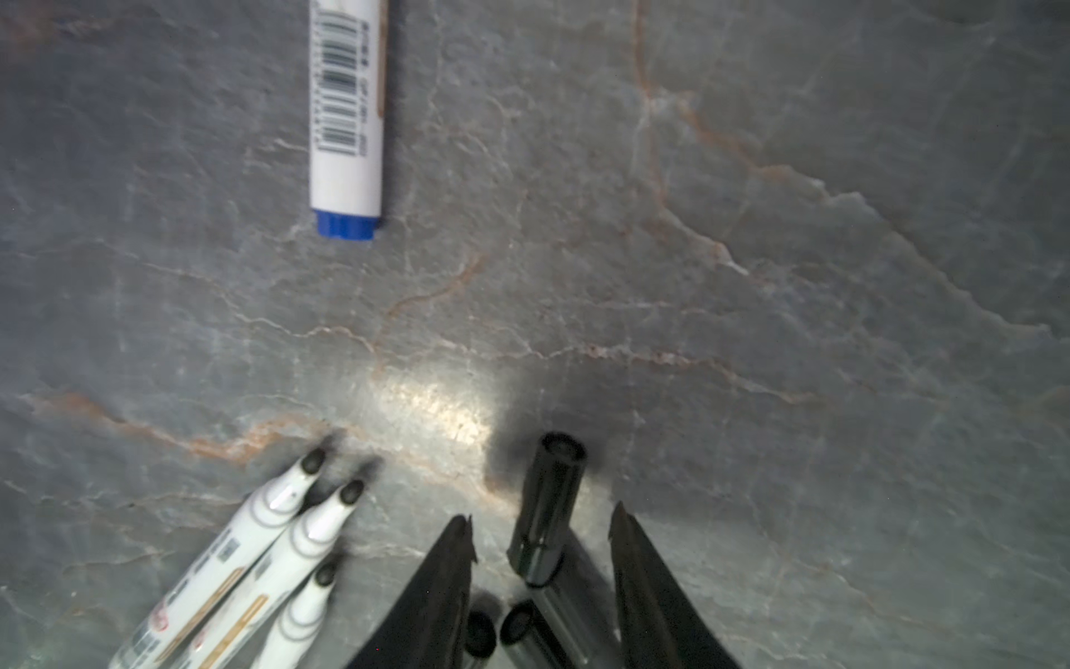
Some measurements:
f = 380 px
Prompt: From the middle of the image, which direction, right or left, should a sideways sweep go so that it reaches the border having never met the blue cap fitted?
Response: right

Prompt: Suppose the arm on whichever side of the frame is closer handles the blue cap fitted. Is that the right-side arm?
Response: no

